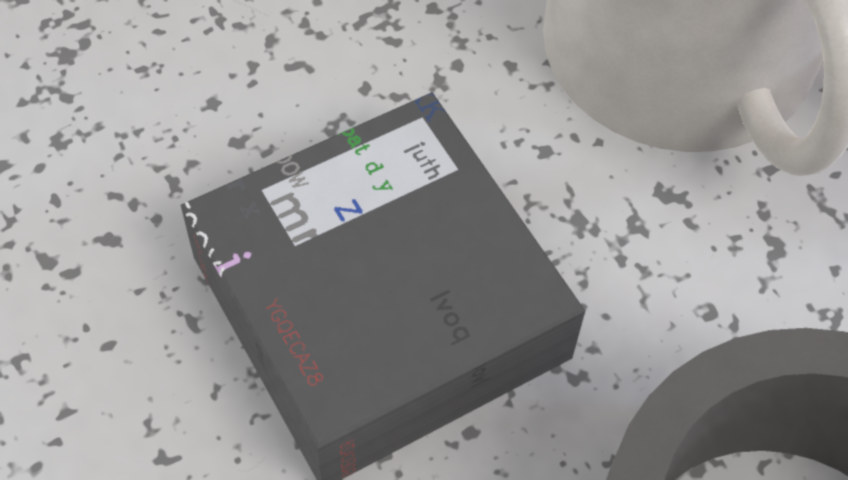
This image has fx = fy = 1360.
Q1. Length of the straight line joining the box at (381, 285) and pixel (636, 391)?
Options: 3.0 inches | 1.9 inches | 0.8 inches | 1.2 inches
A1. 3.0 inches

Q2. How much distance lies between pixel (47, 164) and pixel (689, 26), point to point?
Options: 4.4 inches | 7.2 inches | 11.9 inches
A2. 7.2 inches

Q3. How much distance separates the camera from the box at (381, 285)?
Options: 6.2 inches | 13.3 inches | 1.3 inches | 2.9 inches
A3. 13.3 inches

Q4. How much is the distance from pixel (98, 251) to pixel (213, 207)?
Options: 0.9 inches | 3.5 inches | 6.7 inches | 1.8 inches
A4. 1.8 inches

Q5. How far does pixel (97, 382) sit from pixel (413, 459)?
Options: 7.2 inches | 3.4 inches
A5. 3.4 inches

